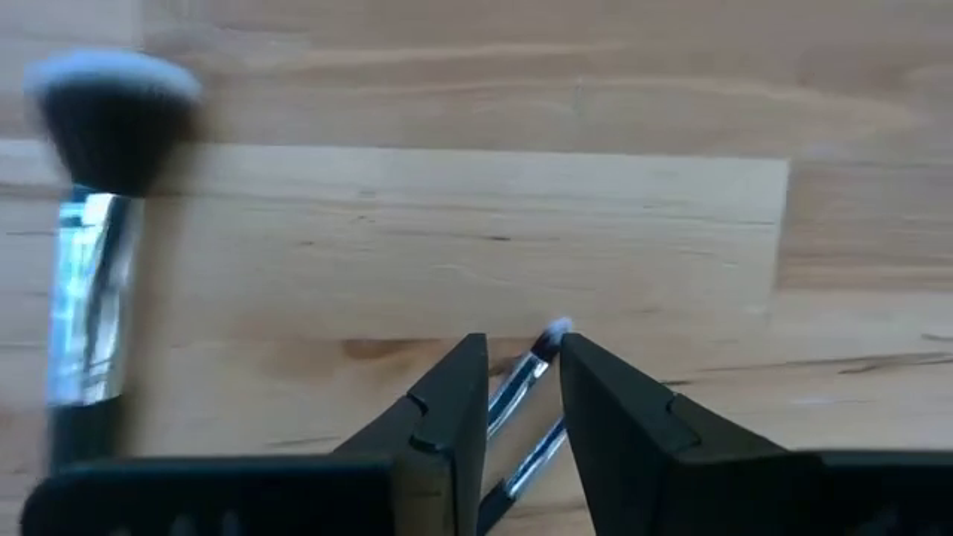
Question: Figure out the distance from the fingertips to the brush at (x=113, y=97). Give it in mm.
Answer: 99

